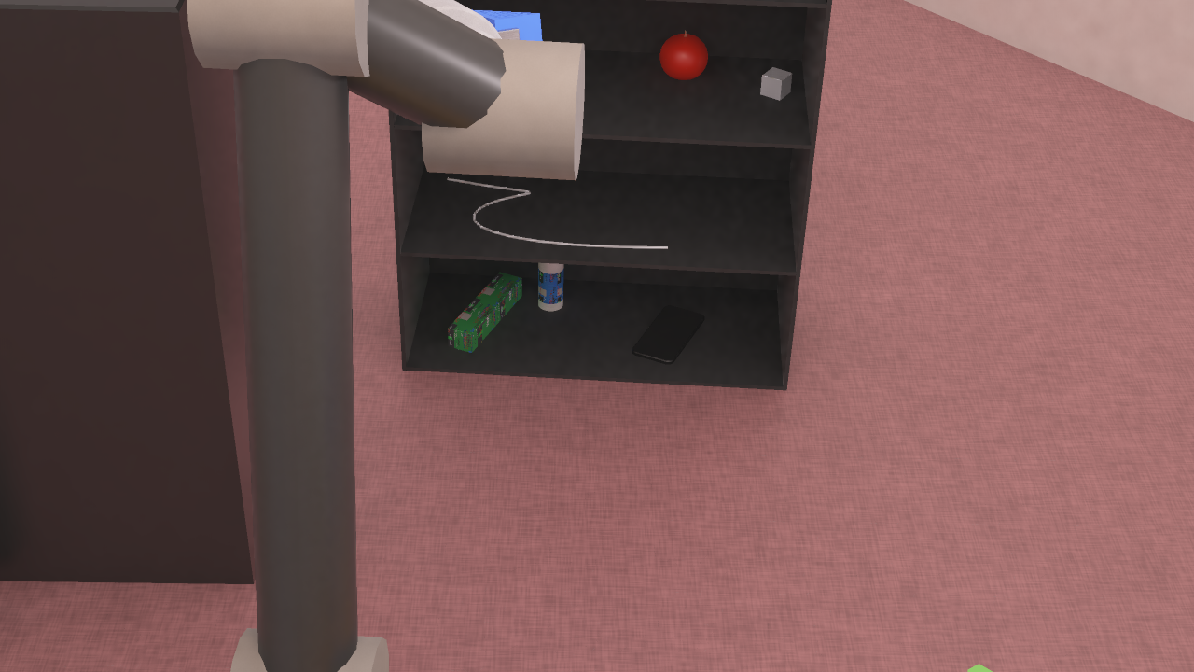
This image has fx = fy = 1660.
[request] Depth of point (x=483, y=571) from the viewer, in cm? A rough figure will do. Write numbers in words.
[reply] two hundred forty-three centimetres
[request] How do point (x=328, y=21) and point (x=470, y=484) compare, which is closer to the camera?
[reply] point (x=328, y=21)
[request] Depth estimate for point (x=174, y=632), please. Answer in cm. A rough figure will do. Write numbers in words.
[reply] two hundred thirty-two centimetres
